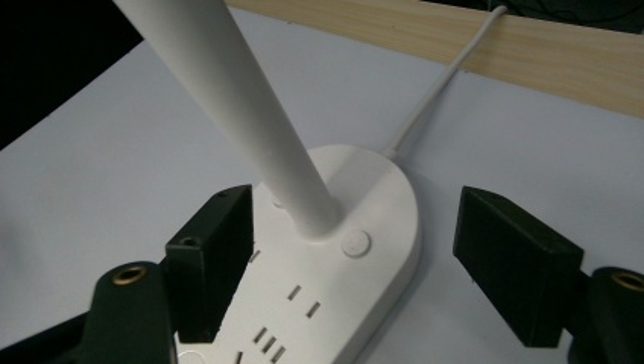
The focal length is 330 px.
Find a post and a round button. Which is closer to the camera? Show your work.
Post: at (251, 128), depth ≈ 10.5 cm
Round button: at (357, 244), depth ≈ 15.7 cm
Compare the depths: 10.5 < 15.7
Closer to the camera: post
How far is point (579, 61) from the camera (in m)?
0.214
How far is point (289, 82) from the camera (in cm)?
29.1
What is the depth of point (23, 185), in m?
0.341
